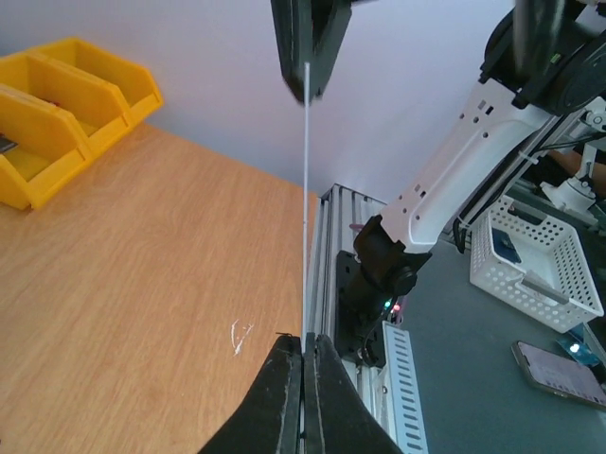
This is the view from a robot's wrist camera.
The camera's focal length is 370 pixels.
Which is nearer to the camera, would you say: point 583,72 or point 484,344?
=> point 583,72
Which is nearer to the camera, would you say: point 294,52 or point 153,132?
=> point 294,52
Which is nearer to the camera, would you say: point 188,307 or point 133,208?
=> point 188,307
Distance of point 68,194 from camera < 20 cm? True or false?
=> false
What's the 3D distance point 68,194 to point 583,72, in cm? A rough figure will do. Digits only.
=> 58
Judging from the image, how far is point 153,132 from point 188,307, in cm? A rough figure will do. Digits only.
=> 38
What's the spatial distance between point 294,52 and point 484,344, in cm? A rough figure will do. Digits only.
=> 62
